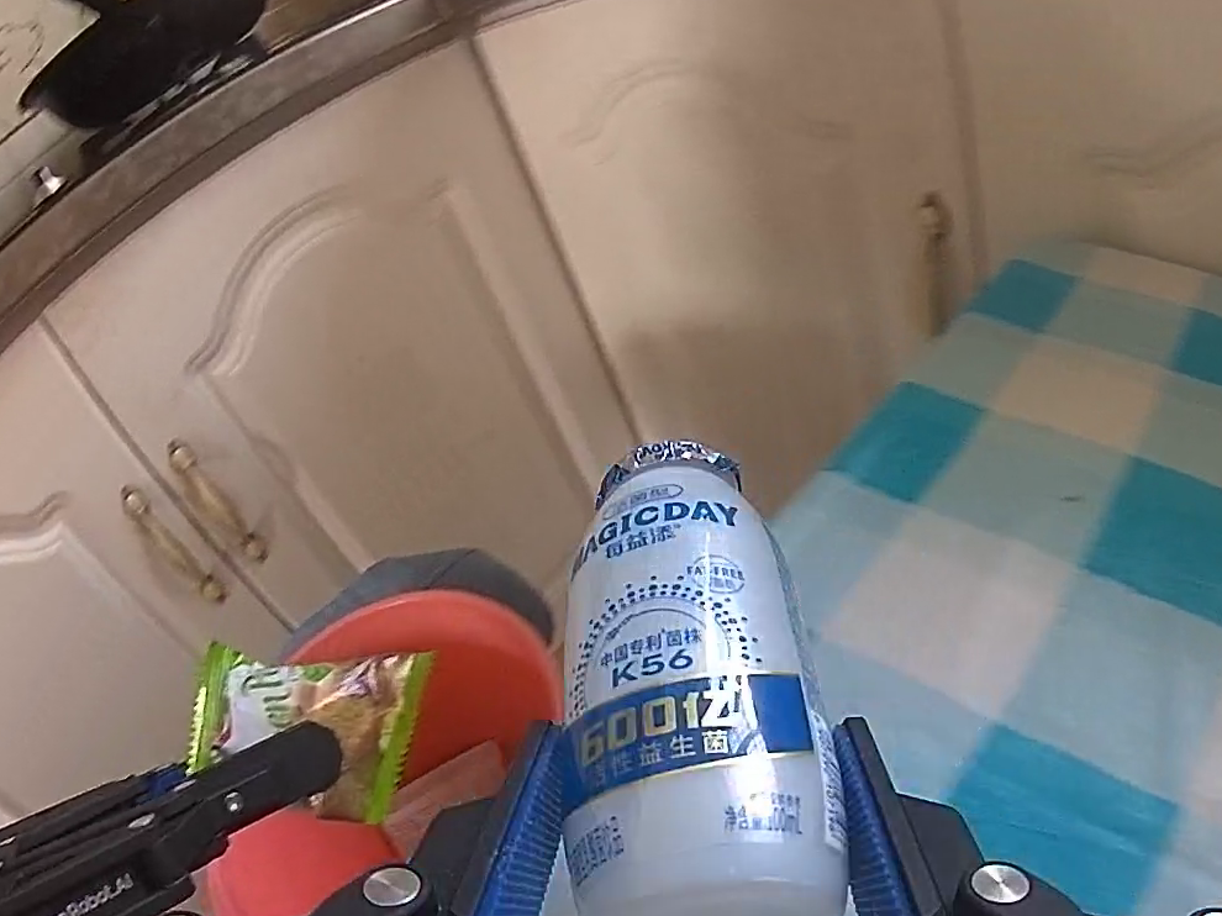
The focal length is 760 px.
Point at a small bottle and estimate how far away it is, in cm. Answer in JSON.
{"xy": [705, 826], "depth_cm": 9.1}
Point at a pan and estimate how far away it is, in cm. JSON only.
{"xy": [149, 36], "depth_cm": 41.3}
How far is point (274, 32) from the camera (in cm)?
67.9
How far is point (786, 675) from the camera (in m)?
0.109
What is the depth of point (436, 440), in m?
0.658
